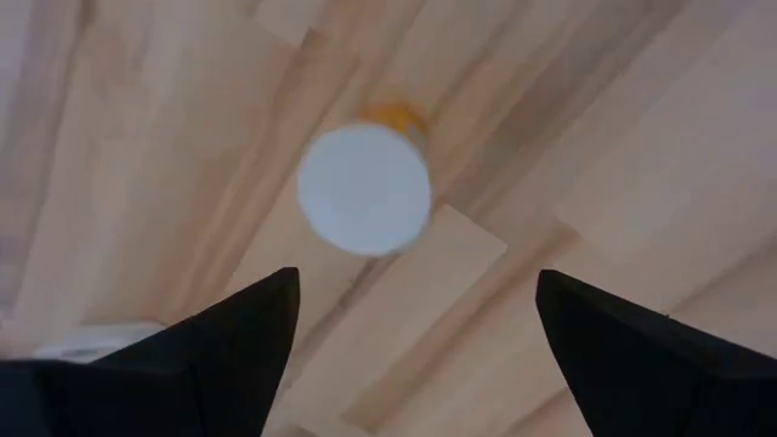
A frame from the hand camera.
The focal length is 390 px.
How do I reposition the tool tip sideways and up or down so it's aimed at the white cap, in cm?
left 1.8 centimetres; up 2.3 centimetres

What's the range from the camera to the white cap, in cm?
12.4 centimetres

